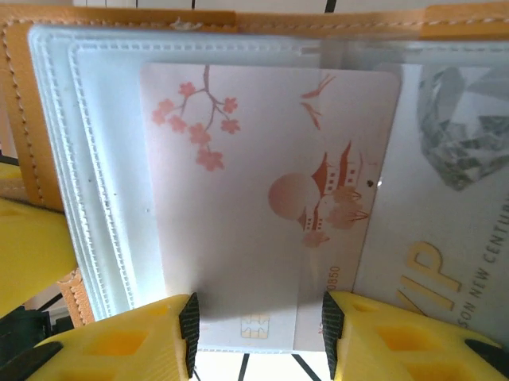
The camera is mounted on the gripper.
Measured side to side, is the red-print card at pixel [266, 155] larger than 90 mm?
No

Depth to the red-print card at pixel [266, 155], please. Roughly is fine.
I'd say 0.07 m.

